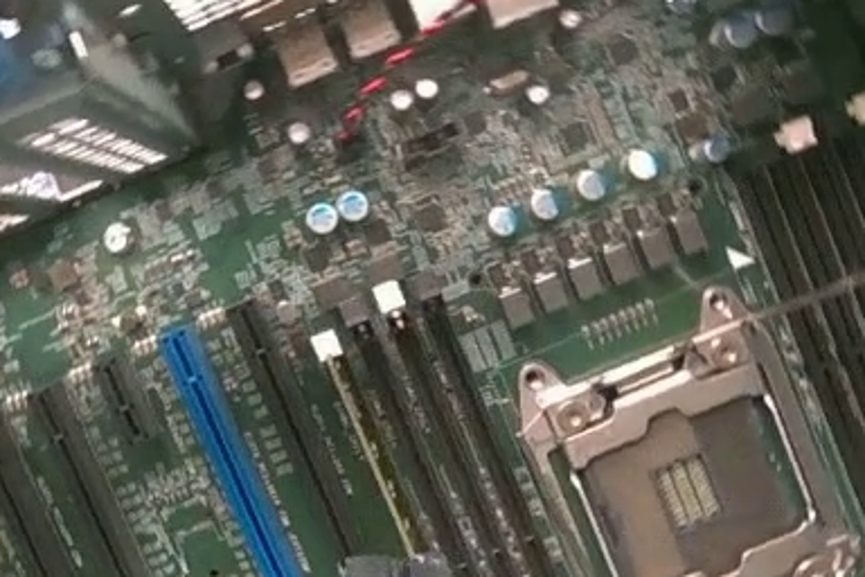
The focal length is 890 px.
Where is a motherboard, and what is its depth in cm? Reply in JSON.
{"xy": [573, 314], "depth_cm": 25.2}
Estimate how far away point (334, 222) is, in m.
0.24
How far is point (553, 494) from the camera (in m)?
0.25
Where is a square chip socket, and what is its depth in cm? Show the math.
Location: (683, 483)
Edge pixels: (560, 538), (812, 435)
Size in the image = sqrt((812 - 560)^2 + (538 - 435)^2) = 272 px
True size: about 7.8 cm
Depth = focal length * true size / size in the image = 890 * 7.8 / 272 = 25.5 cm
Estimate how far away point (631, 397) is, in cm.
24.8
